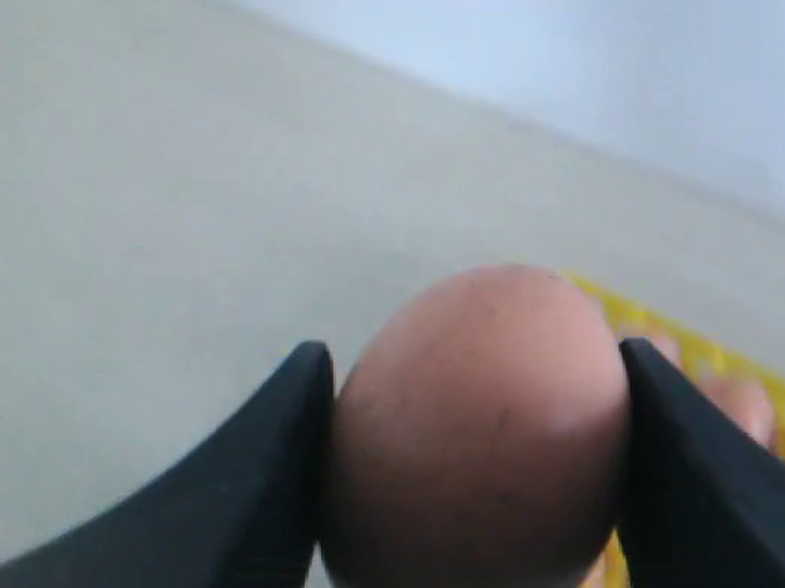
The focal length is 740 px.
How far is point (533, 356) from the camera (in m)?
0.09
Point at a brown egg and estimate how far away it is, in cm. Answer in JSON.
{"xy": [482, 431], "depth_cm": 8.8}
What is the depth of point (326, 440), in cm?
10.5
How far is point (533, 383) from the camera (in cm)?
9.1
